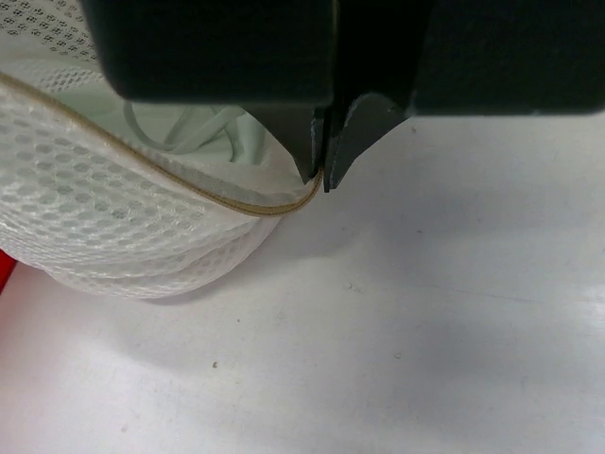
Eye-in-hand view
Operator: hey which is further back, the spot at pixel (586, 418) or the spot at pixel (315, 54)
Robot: Of the spot at pixel (586, 418) and the spot at pixel (315, 54), the one with the larger depth is the spot at pixel (586, 418).
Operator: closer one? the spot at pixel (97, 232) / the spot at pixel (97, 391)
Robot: Of the spot at pixel (97, 232) and the spot at pixel (97, 391), the lower depth value goes to the spot at pixel (97, 232).
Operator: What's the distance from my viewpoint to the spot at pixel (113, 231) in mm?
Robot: From the lens, the spot at pixel (113, 231) is about 138 millimeters away.
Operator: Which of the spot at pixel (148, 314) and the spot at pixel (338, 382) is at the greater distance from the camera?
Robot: Given the spot at pixel (148, 314) and the spot at pixel (338, 382), the farther one from the lens is the spot at pixel (148, 314).
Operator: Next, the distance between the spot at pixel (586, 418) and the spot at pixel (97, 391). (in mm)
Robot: The distance of the spot at pixel (586, 418) from the spot at pixel (97, 391) is about 227 millimeters.
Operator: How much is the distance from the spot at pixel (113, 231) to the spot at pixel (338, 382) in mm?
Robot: Measured point to point, the spot at pixel (113, 231) and the spot at pixel (338, 382) are 102 millimeters apart.
